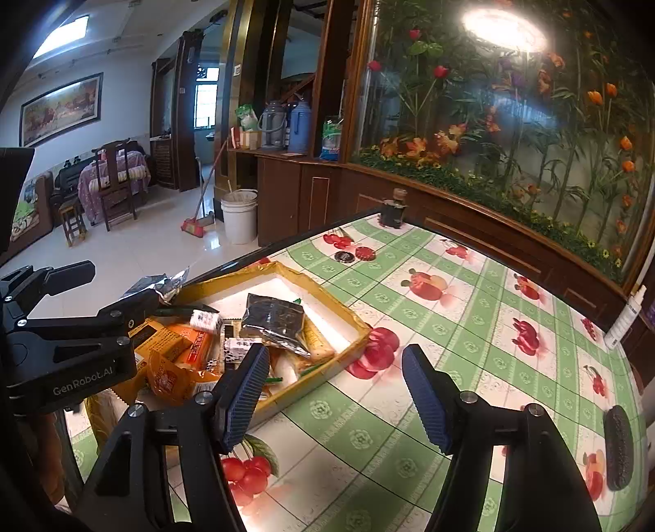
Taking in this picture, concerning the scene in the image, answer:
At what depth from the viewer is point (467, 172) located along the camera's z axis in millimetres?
1062

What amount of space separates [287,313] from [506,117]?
1288mm

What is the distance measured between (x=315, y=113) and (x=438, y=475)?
1679mm

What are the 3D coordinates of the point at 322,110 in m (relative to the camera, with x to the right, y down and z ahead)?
(-0.073, -1.064, 1.300)

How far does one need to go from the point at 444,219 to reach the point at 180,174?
11.446 ft

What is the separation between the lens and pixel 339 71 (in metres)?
1.18

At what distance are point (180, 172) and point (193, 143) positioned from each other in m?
0.48

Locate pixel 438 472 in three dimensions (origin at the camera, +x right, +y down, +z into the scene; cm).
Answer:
(9.7, 17.8, 17.0)

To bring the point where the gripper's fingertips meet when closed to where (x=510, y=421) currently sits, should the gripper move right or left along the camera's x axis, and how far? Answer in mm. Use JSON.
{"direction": "right", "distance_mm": 60}

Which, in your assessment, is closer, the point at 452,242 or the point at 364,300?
the point at 364,300

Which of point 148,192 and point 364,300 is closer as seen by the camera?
point 364,300

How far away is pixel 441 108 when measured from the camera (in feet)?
3.15

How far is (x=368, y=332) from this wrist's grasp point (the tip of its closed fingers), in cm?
13.2

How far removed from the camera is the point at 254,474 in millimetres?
159

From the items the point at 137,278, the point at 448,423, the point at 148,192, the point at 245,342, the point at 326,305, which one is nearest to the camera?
the point at 448,423

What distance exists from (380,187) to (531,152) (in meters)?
0.86

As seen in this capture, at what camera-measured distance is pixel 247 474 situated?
15.8 centimetres

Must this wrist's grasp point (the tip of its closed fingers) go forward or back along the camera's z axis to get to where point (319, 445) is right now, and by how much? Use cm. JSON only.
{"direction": "forward", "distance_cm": 6.2}

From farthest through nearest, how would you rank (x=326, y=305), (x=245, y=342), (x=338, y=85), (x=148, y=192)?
1. (x=148, y=192)
2. (x=338, y=85)
3. (x=326, y=305)
4. (x=245, y=342)

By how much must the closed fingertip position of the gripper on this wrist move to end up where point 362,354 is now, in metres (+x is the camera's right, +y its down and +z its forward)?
(0.032, 0.048, 0.153)

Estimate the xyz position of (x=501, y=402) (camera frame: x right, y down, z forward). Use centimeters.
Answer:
(20.3, 14.7, 23.0)

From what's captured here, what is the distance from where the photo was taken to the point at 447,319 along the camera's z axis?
347 mm

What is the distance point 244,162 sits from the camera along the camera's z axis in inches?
72.68

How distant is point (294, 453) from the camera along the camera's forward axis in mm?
183

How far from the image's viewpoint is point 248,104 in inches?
60.10

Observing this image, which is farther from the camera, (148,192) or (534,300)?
(148,192)

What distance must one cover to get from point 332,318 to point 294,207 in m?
1.36
